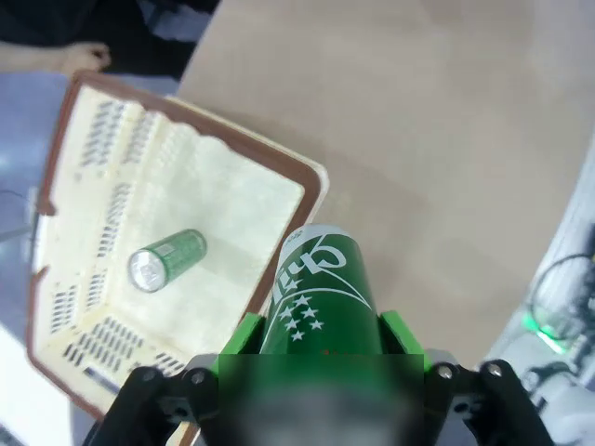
distance from point 165,215 to the green can at 320,288 is roughly 40.2 cm
The photo places point 329,314 at a depth of 11.3 cm.
The distance from the camera to point 218,99 comes out to 43.0 cm.
In the comparison between point 165,215 and the green can at 320,288, the closer to the camera is the green can at 320,288.
